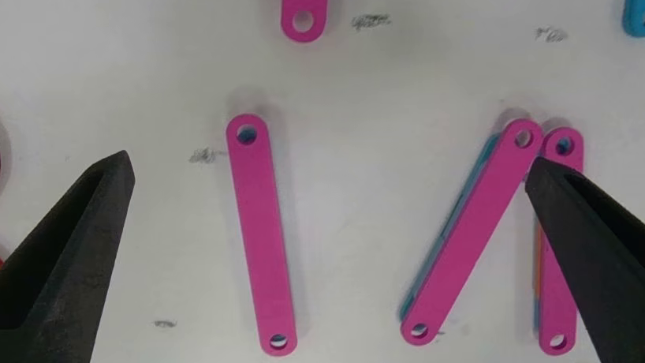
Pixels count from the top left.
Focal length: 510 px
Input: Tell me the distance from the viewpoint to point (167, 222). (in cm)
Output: About 25.4 cm
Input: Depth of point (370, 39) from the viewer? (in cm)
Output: About 24.3 cm
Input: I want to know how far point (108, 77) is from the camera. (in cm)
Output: About 23.2 cm
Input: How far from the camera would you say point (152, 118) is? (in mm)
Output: About 239 mm
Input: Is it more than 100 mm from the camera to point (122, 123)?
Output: Yes
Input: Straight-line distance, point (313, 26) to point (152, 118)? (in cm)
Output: About 8.7 cm
